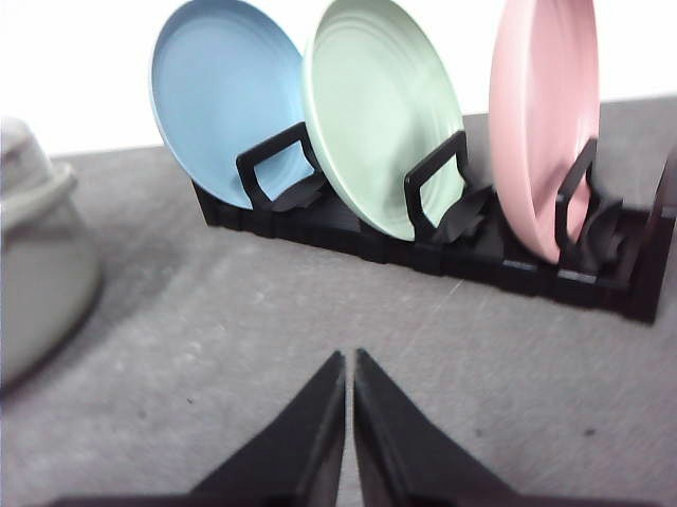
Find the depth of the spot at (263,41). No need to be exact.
50 cm

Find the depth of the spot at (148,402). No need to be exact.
30 cm

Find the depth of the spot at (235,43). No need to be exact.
48 cm

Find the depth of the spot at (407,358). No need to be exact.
30 cm

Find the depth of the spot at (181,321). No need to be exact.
36 cm

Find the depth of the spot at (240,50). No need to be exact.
48 cm

